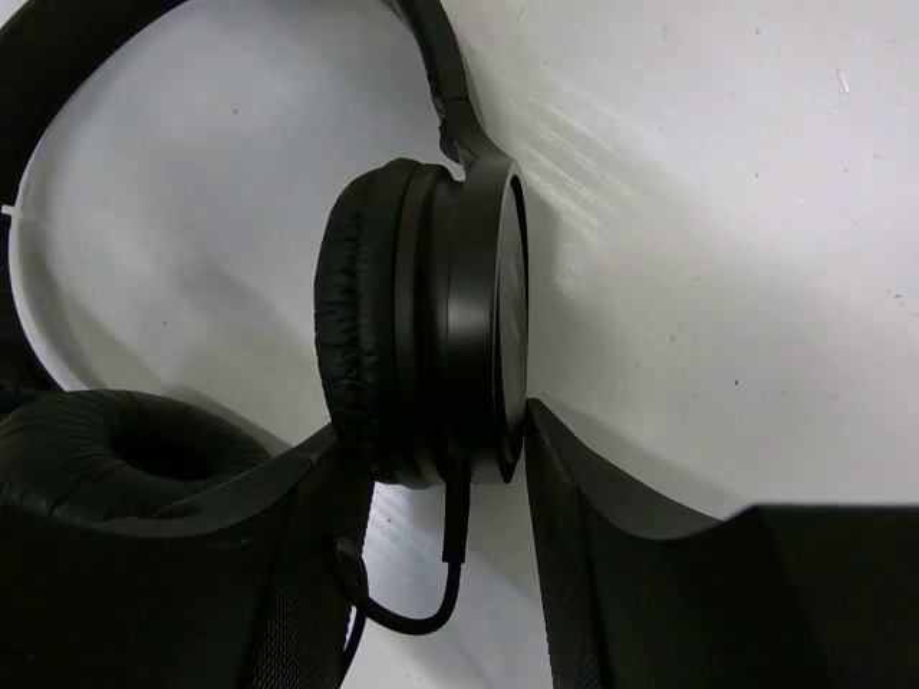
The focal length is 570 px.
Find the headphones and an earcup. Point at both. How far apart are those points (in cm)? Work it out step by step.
Headphones: at (422, 280), depth ~ 10.0 cm
Earcup: at (355, 272), depth ~ 9.8 cm
Offset across the image ~ 1.2 cm
Depth offset = 10.0 - 9.8 = 0.2 cm
Distance = sqrt(offset across the image**2 + depth offset**2) = sqrt(1.2**2 + 0.2**2) = 1.2 cm
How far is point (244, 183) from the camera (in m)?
0.17
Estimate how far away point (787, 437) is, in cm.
14.1
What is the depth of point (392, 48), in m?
0.16
